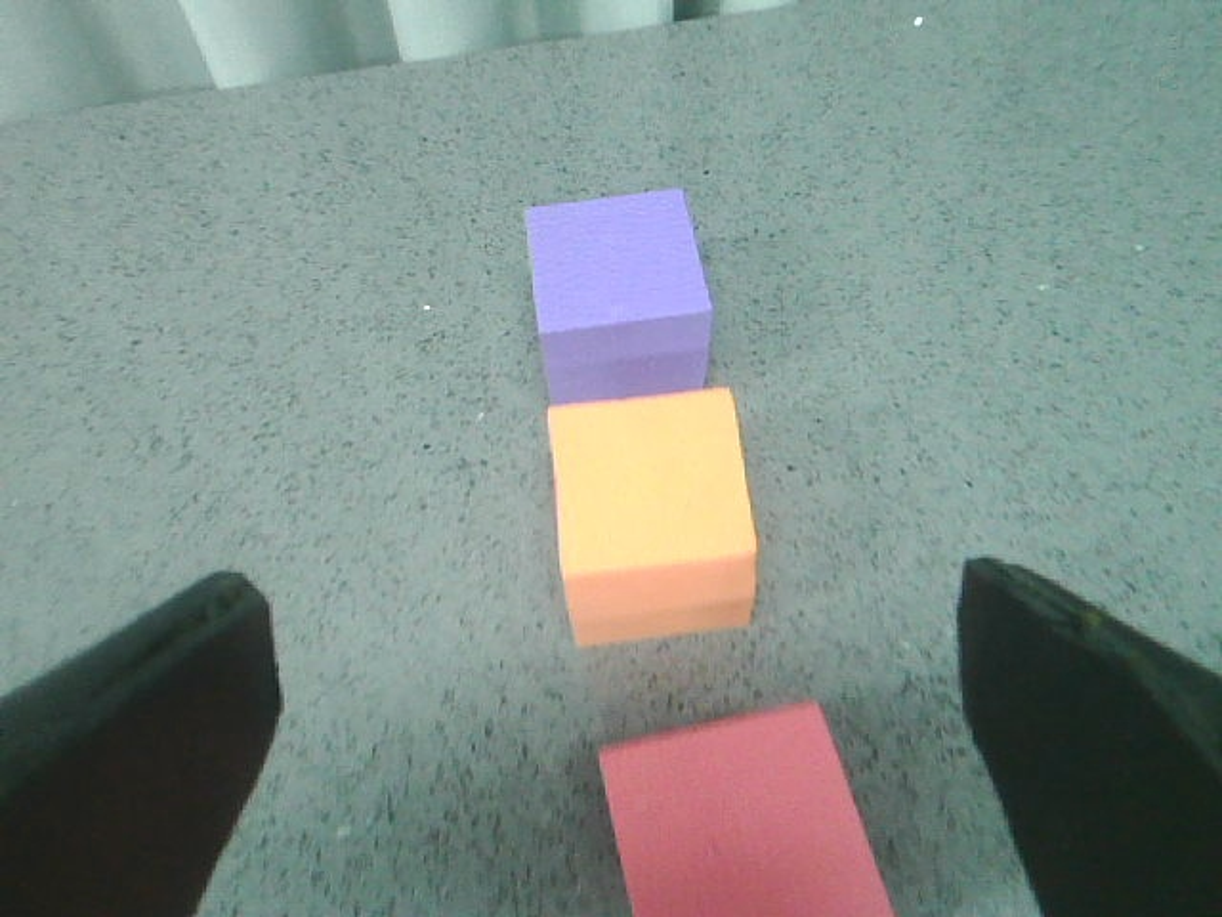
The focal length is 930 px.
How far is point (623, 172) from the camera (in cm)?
44.3
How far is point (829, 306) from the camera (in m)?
0.395
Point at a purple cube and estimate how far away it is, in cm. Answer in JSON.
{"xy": [621, 295], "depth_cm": 32.4}
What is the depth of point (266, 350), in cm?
39.5
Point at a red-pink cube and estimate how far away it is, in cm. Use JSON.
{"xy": [736, 820], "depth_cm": 23.1}
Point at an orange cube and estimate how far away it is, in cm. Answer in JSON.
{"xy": [655, 526], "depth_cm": 27.5}
